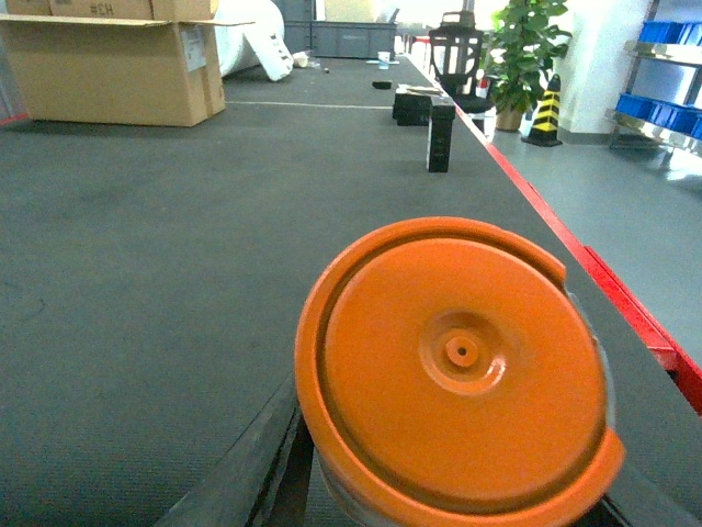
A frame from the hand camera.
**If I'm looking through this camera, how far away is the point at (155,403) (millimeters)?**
370

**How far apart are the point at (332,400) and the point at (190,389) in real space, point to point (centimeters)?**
35.9

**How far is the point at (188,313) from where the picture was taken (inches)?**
18.7

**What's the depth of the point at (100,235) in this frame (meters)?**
0.631

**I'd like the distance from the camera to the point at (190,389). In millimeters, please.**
384

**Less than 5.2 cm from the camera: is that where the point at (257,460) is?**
no

